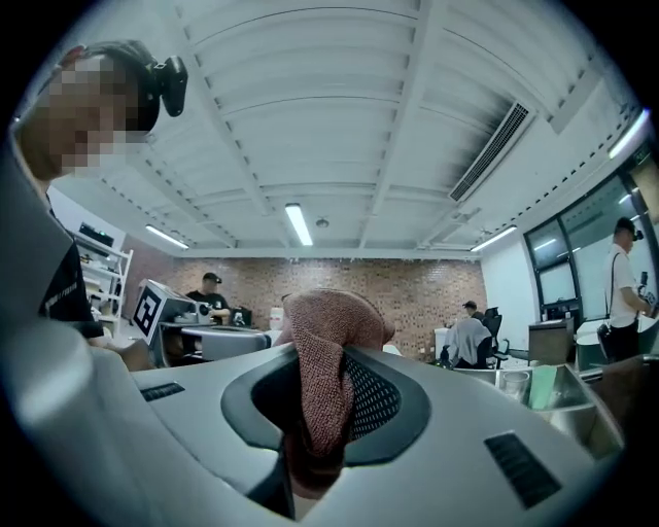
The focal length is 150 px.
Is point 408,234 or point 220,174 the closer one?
point 220,174

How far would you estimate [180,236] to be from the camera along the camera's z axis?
4317mm

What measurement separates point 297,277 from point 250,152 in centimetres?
335.7

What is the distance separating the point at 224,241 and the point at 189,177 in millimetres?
2512

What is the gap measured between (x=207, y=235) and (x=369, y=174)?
16.841 feet

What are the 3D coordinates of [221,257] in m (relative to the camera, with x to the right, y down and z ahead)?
(-3.472, -0.157, 4.860)

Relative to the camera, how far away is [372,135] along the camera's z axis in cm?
168.6

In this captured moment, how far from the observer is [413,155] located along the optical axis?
189.2 cm

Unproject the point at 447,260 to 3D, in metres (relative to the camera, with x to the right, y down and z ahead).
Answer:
(4.373, -0.048, 4.495)

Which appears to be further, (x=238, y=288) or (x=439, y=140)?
(x=238, y=288)

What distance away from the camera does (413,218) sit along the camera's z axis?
3409 millimetres

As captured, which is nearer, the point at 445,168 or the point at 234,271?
the point at 445,168

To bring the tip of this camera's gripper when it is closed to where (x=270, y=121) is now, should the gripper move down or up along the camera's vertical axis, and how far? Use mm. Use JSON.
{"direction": "up", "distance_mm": 1854}

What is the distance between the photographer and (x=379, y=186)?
7.786ft

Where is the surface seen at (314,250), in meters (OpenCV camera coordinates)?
(-0.211, -0.358, 4.691)

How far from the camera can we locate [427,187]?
8.046 feet

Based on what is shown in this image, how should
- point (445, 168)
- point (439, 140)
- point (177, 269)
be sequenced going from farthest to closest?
1. point (177, 269)
2. point (445, 168)
3. point (439, 140)

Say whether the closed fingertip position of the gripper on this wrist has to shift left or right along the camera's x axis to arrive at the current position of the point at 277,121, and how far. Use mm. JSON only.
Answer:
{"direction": "left", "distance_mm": 553}

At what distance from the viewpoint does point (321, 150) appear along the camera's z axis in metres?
1.980

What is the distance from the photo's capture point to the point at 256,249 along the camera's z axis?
4811 mm

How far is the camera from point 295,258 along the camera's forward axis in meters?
4.725

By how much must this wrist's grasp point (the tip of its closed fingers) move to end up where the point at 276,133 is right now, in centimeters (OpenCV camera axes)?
(-59.8, -179.8, 157.9)

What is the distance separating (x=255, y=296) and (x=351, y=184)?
394.1 centimetres

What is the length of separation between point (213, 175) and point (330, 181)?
214.3 cm

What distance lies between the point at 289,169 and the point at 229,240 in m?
3.531

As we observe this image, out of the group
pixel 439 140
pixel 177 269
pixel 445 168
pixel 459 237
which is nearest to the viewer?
pixel 439 140

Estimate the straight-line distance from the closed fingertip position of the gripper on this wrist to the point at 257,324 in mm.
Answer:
4732
